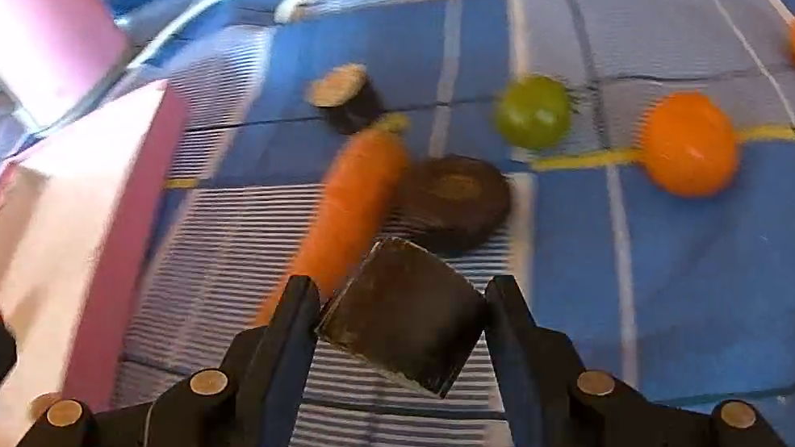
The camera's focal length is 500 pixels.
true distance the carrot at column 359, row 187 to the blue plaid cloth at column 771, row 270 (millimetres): 161
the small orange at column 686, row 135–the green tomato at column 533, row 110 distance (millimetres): 64
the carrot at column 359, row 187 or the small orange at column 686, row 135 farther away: carrot
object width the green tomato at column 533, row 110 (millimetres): 32
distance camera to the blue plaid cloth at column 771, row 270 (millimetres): 134
